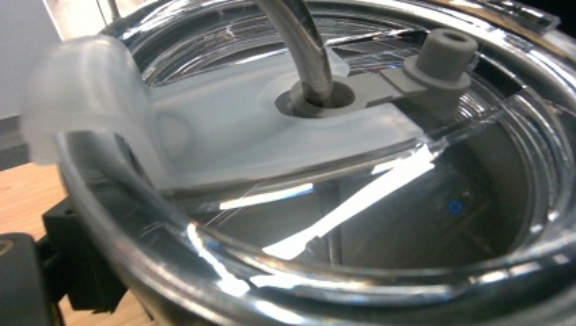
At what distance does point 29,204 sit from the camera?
0.34 metres

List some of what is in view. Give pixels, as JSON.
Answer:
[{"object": "clear lid", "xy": [326, 156]}, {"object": "metal straw", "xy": [302, 48]}]

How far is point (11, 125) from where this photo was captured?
141.5 centimetres

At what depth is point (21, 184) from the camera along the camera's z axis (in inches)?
14.14

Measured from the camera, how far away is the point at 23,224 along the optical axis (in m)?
0.32

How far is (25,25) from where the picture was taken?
49.01 inches

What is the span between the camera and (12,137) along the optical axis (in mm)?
1382

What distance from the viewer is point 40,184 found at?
36.0cm

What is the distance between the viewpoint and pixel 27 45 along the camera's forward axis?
1286mm
